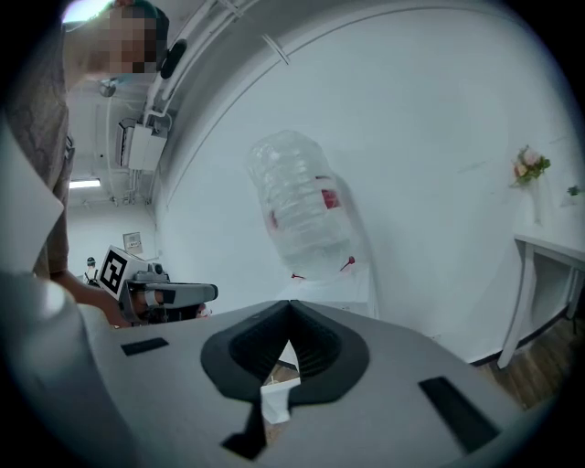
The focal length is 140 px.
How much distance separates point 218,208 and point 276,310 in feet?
3.753

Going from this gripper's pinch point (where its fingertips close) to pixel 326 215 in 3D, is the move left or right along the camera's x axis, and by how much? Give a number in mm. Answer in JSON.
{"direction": "right", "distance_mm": 104}

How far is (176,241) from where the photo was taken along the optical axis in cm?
178.0

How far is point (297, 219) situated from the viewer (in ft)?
1.279

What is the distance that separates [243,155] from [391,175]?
86.2 centimetres

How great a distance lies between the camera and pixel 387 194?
0.463 metres

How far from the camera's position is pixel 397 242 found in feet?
1.511

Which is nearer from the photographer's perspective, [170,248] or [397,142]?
[397,142]

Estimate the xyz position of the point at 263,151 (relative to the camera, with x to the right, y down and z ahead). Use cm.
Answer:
(-8.9, -25.5, 39.6)

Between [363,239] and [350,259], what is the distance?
0.165m

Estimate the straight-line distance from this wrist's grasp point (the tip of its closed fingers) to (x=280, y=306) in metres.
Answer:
0.011

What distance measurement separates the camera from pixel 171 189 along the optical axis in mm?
1771

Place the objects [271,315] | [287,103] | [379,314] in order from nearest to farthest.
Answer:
[271,315] < [379,314] < [287,103]

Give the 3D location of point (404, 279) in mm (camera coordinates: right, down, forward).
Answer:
(454, 191, 451)

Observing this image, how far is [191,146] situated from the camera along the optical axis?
128.2 centimetres

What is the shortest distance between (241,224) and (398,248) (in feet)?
2.875

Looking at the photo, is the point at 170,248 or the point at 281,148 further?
the point at 170,248

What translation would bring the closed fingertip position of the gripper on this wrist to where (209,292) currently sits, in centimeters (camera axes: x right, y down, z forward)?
(-11.5, 3.8, 7.1)

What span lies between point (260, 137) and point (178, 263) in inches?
90.11

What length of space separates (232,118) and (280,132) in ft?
2.872

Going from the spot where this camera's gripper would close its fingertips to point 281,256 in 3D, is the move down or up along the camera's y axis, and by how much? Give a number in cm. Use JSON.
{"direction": "down", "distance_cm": 3.3}

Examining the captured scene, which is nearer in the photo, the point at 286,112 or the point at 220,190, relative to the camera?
the point at 286,112

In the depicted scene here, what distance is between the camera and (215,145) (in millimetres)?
1007

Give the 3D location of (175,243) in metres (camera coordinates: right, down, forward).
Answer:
(-1.853, 0.186, 1.821)

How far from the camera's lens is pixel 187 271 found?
1631 millimetres

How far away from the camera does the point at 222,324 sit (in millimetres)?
63

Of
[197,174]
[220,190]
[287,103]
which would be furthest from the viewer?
[197,174]
